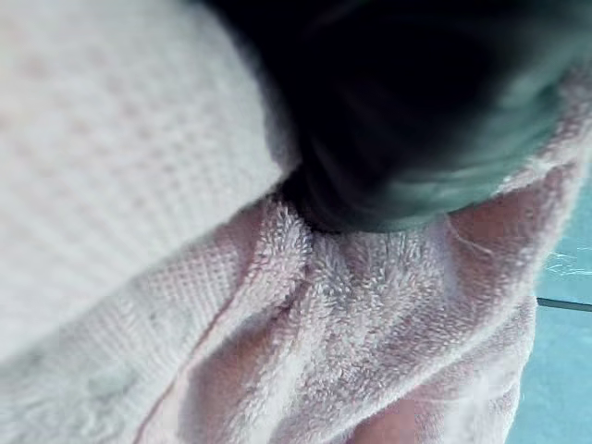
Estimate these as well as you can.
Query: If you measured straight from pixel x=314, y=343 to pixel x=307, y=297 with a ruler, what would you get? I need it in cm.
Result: 1.3 centimeters or so.
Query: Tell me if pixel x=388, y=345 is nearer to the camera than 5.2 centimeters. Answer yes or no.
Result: No.
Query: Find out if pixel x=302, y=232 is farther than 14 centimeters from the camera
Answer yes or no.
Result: No.
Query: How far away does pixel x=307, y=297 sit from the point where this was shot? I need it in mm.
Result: The depth is 69 millimeters.
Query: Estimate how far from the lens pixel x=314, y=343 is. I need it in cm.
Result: The depth is 7.2 centimeters.
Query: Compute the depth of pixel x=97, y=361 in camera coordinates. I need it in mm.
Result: Maybe 70 millimeters.
